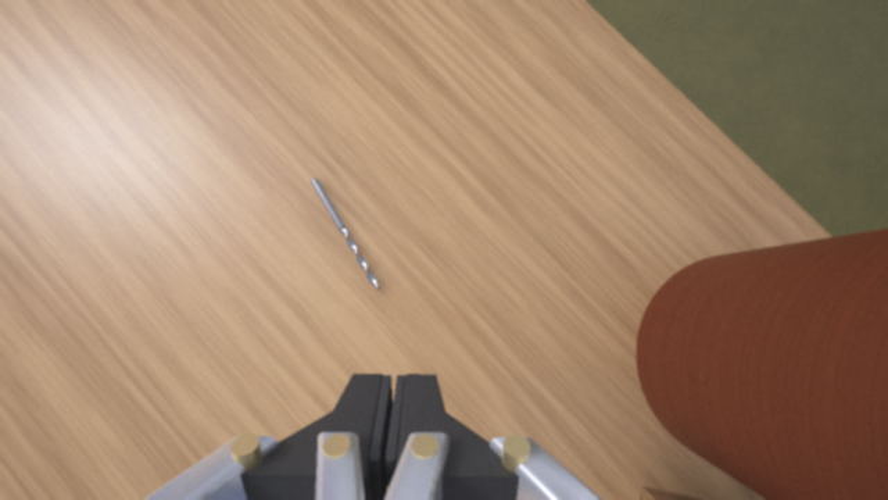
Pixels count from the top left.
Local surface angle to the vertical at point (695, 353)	0 degrees
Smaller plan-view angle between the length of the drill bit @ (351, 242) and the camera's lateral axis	59 degrees
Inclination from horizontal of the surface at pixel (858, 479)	90 degrees
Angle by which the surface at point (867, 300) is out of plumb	0 degrees
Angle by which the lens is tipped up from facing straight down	6 degrees
